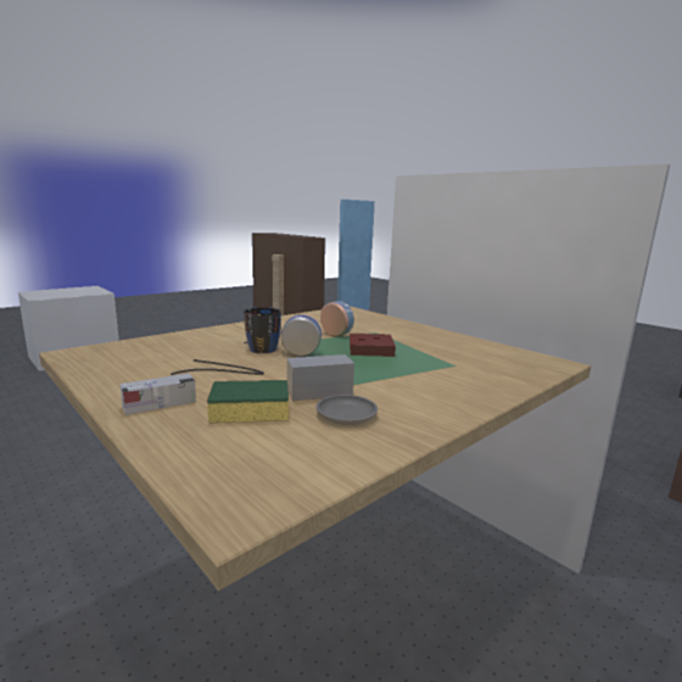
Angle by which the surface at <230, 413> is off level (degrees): 90
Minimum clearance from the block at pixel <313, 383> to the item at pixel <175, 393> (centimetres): 14.8
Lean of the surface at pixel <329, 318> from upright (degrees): 0
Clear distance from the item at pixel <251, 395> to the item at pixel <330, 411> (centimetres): 4.1
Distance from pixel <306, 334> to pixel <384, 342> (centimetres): 17.6
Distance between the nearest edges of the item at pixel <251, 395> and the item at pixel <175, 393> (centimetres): 2.9
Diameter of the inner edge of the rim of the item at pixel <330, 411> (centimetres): 8.5
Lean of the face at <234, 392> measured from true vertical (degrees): 90
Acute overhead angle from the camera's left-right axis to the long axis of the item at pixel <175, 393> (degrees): 32
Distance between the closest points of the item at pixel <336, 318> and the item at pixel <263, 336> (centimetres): 14.9
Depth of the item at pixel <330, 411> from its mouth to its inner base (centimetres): 1.1
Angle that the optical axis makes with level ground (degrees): 16
